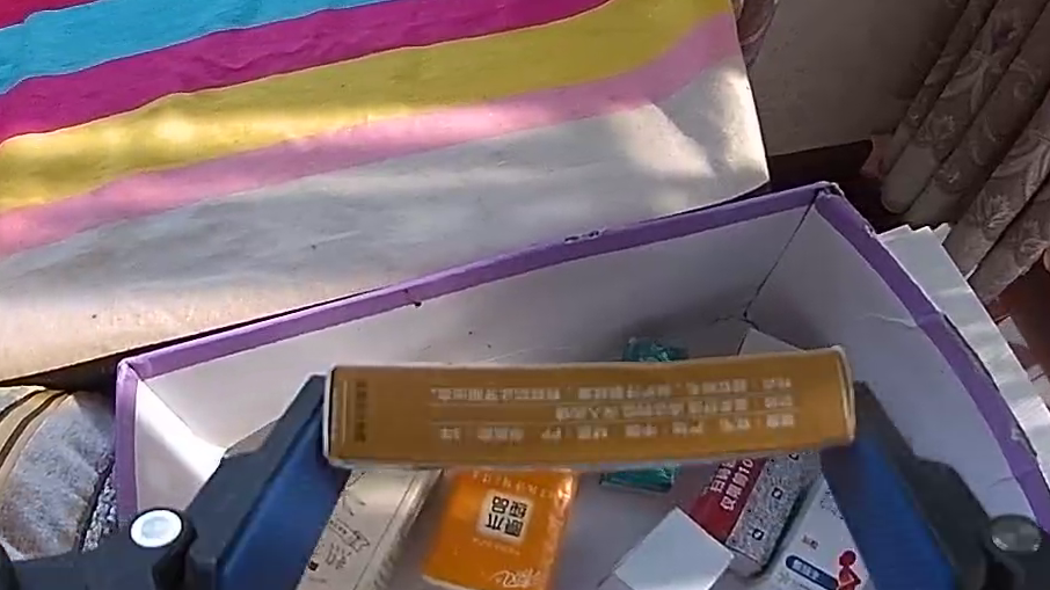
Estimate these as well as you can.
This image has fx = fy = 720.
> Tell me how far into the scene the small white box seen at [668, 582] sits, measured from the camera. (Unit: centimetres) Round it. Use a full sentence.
From the lens, the small white box seen at [668, 582] is about 25 centimetres away.
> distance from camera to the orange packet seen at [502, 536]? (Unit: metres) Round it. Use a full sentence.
Relative to the camera, the orange packet seen at [502, 536] sits at a depth of 0.26 metres.
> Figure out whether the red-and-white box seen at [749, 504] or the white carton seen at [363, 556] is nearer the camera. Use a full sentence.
Weighing the white carton seen at [363, 556] against the red-and-white box seen at [749, 504] for camera distance, the nearer is the white carton.
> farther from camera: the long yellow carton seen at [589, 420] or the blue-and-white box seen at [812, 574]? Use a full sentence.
Ranking the long yellow carton seen at [589, 420] and the blue-and-white box seen at [812, 574] by depth, the farther comes out as the blue-and-white box.
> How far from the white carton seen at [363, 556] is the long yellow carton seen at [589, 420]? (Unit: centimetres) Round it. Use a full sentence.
Measured in 3D, the distance from the long yellow carton seen at [589, 420] to the white carton seen at [363, 556] is 19 centimetres.
